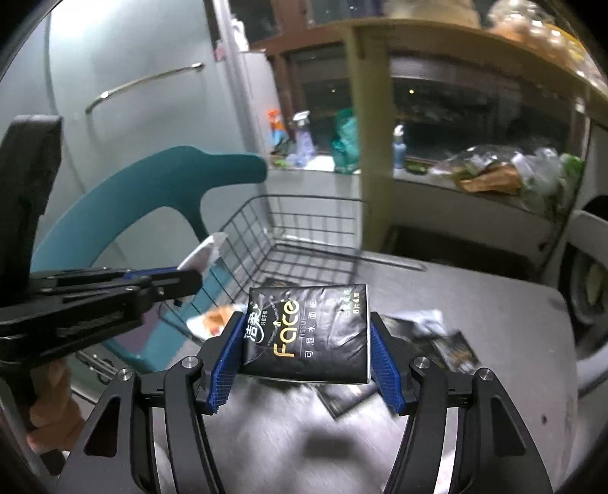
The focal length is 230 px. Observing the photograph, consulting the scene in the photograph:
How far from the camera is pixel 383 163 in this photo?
563mm

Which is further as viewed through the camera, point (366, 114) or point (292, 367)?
point (366, 114)

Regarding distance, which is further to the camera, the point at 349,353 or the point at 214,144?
the point at 214,144

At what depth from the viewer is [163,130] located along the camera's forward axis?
0.552 m

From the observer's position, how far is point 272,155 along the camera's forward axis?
0.942m

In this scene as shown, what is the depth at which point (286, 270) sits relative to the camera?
1.289ft

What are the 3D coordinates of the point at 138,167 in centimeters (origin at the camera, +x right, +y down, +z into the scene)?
(-30.8, -16.5, 33.7)

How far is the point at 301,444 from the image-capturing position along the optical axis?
0.191 meters

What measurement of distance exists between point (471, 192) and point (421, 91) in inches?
16.01

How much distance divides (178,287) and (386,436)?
24.6cm

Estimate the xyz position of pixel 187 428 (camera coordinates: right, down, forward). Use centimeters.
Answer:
(-3.2, 4.8, 4.6)

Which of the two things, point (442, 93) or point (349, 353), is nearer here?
point (349, 353)

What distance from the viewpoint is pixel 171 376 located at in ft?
0.211

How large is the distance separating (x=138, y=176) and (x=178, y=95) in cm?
42.1

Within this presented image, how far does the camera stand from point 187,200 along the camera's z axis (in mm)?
410

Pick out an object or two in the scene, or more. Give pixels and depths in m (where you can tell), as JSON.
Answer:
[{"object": "sachet", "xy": [203, 255]}, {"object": "wire basket", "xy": [304, 224]}, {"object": "grey table", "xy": [493, 323], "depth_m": 0.242}, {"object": "teal chair", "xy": [125, 213], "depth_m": 0.341}, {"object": "black tissue pack", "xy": [305, 336], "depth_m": 0.105}]

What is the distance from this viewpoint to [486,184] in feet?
1.930

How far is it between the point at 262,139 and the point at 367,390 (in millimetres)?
949
